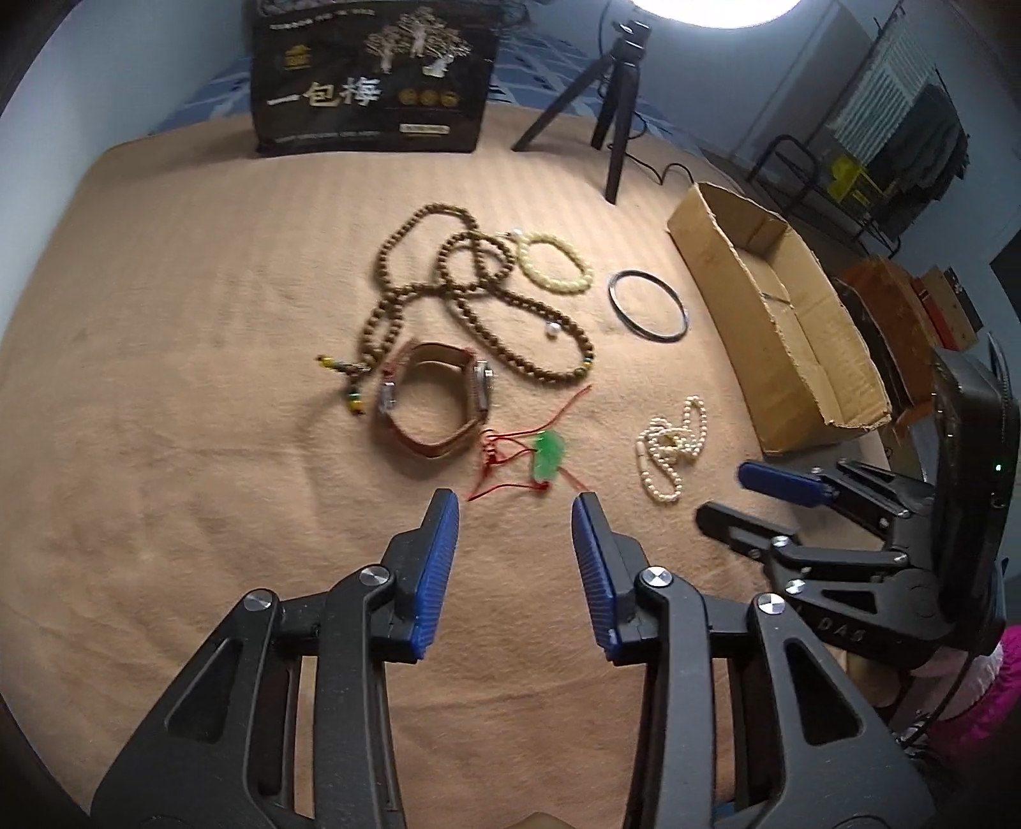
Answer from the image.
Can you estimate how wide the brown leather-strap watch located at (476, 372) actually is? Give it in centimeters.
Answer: Best guess: 5.6 cm.
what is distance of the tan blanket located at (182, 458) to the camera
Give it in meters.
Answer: 0.155 m from the camera.
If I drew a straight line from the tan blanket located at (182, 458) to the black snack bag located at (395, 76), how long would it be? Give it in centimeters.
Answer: That's roughly 35.9 cm.
